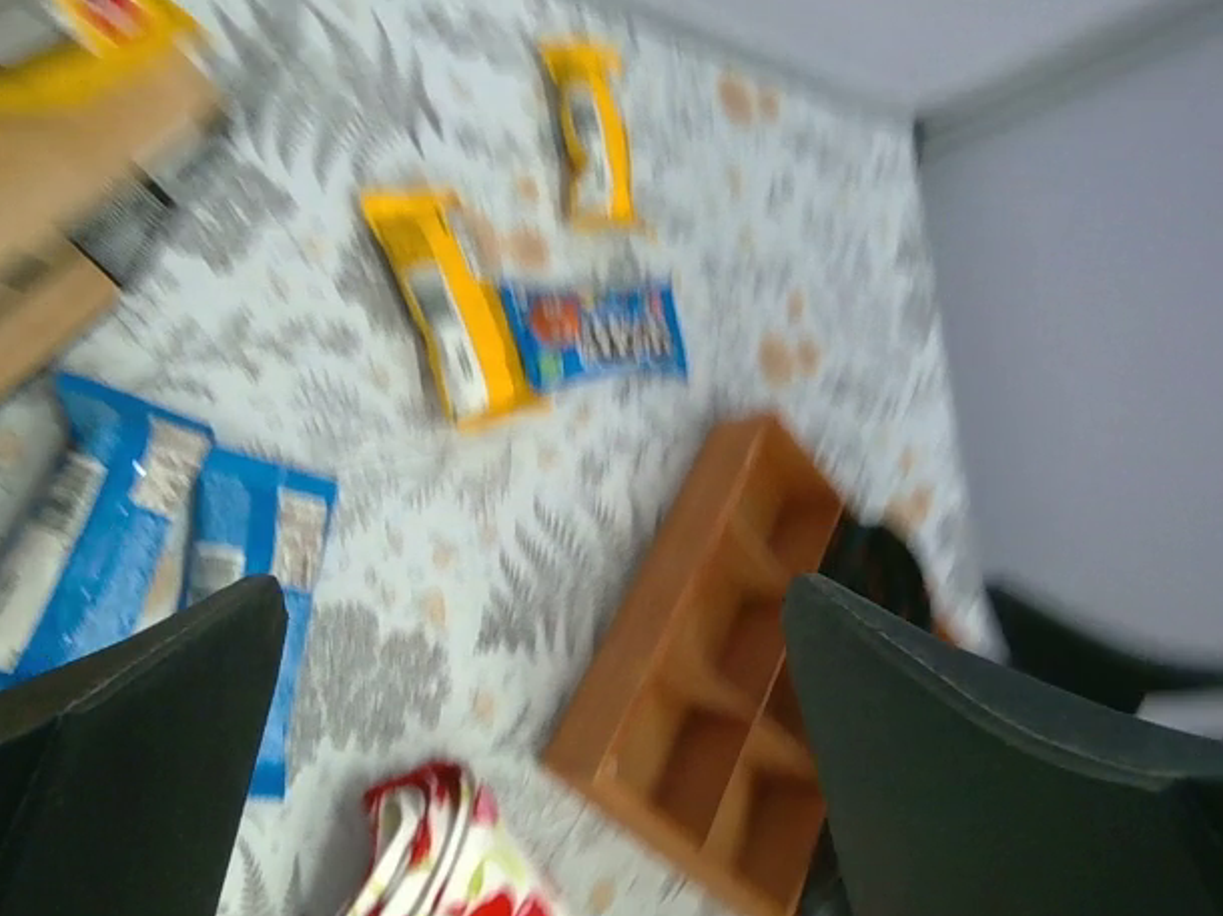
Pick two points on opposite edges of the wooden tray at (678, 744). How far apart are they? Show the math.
Physical size: about 25.2 cm
Edges: (680, 866), (704, 445)
Apparent size = sqrt((704 - 680)^2 + (866 - 445)^2) = 422 px
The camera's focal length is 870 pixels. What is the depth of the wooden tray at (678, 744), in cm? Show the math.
Depth = focal length * physical size / apparent size = 870 * 25.2 / 422 = 52.0 cm
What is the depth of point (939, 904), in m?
0.091
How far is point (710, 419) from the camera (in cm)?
58.4
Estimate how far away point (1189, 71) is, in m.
0.688
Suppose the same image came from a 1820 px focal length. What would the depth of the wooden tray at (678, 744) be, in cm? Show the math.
Depth = focal length * physical size / apparent size = 1820 * 25.2 / 422 = 108.7 cm
